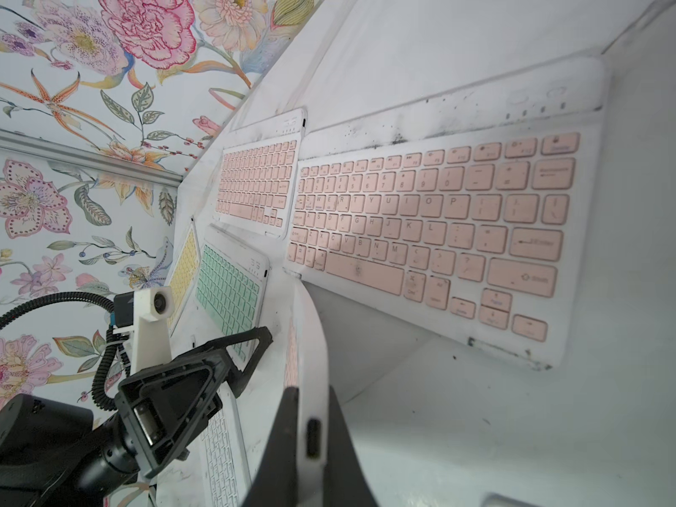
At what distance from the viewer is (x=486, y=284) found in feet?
0.57

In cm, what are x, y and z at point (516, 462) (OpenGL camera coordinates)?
(9.1, -10.0, -16.2)

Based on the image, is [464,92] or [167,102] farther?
[167,102]

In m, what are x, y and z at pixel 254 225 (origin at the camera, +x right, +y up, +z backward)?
(-0.120, 0.037, -0.386)

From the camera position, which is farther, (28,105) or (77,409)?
(28,105)

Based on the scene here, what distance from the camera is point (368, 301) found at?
0.23m

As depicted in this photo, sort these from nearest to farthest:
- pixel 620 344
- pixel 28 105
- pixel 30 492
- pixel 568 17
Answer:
pixel 620 344 < pixel 568 17 < pixel 30 492 < pixel 28 105

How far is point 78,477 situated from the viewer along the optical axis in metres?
0.21

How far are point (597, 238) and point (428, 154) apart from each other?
98 mm

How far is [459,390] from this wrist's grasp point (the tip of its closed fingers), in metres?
0.12

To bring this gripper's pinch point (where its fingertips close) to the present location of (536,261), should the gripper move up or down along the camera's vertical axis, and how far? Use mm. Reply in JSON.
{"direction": "up", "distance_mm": 44}

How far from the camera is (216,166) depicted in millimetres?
524

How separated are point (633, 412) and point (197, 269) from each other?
22.62 inches

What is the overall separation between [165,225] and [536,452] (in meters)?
0.85

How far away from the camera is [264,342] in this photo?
29.8cm

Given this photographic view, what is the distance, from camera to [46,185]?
579 millimetres

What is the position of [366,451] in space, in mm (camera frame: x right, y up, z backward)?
(20, -142, -227)

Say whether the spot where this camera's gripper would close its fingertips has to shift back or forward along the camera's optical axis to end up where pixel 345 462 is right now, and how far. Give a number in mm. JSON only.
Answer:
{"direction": "back", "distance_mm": 31}

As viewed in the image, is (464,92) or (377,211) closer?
(464,92)

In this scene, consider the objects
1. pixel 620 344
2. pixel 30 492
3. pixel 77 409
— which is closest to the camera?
pixel 620 344

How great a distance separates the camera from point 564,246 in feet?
0.49

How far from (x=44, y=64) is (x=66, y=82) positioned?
0.122ft

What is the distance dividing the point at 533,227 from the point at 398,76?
15.4 centimetres

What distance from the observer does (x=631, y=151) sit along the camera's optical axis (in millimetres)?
141

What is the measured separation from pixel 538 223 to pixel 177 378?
256 millimetres

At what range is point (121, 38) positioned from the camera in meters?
0.38

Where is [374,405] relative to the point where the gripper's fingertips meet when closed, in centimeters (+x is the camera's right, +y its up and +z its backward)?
(3.7, -6.0, -12.8)
